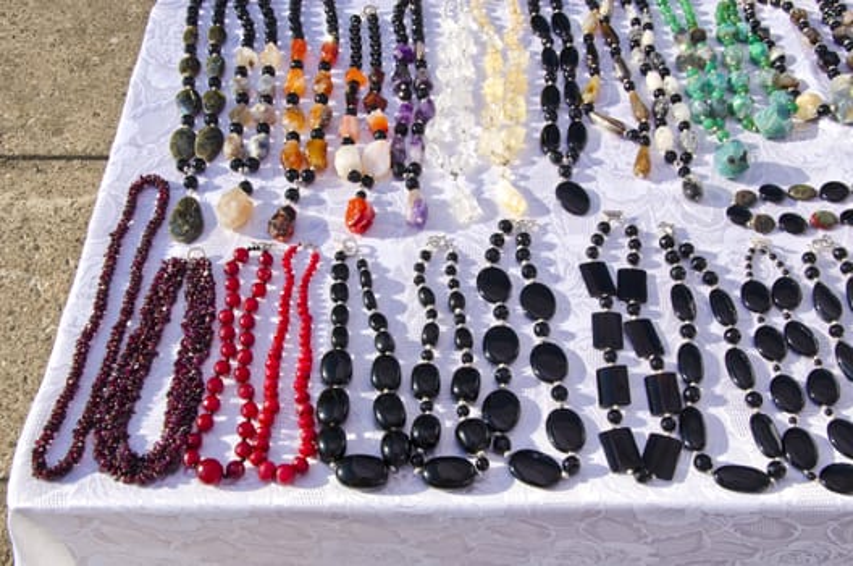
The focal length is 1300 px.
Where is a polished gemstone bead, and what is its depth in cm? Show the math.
Position in the image: (742, 479)
Opposite edges: (714, 474), (769, 482)
Apparent size = √((769 - 714)² + (482 - 474)²) = 56 px
Real size ≈ 4.6 cm
Depth = focal length · real size / apparent size = 1300 · 4.6 / 56 = 106.8 cm
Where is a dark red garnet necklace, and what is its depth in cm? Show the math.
Position in the image: (91, 333)
Opposite edges: (49, 479), (155, 175)
Apparent size = √((155 - 49)² + (479 - 175)²) = 322 px
Real size ≈ 27.1 cm
Depth = focal length · real size / apparent size = 1300 · 27.1 / 322 = 109.4 cm
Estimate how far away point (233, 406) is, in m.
1.123
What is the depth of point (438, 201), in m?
1.308
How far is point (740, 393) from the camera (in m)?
1.148
